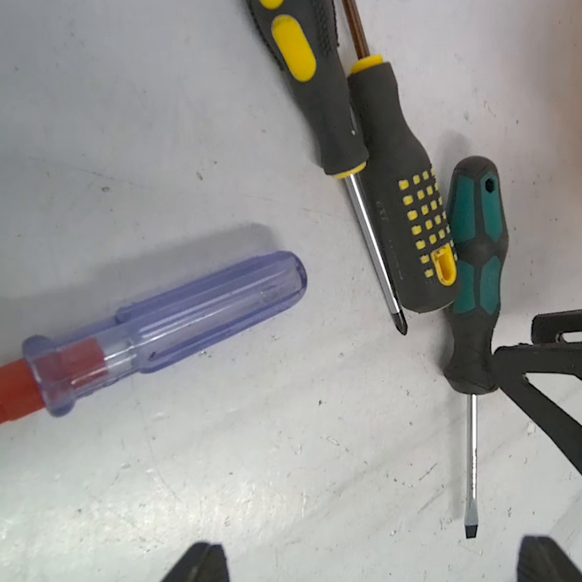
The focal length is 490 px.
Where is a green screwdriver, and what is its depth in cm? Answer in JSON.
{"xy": [478, 215], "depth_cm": 20.7}
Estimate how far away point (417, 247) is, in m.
0.19
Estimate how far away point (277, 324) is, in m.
0.18
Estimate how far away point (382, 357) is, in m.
0.22
